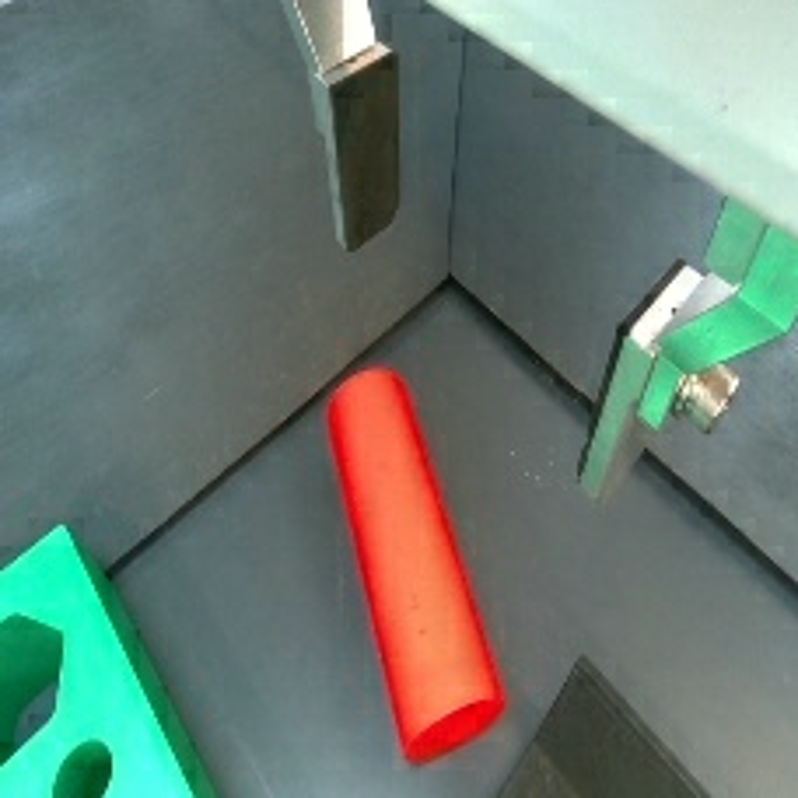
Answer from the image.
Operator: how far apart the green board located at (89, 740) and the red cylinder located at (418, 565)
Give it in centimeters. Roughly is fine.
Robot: 15 centimeters
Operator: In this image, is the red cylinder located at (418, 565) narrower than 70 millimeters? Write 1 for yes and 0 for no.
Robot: 1
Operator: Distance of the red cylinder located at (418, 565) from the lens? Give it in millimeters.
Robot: 259 millimeters
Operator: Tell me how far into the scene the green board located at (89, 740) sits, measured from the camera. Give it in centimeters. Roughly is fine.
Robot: 22 centimeters
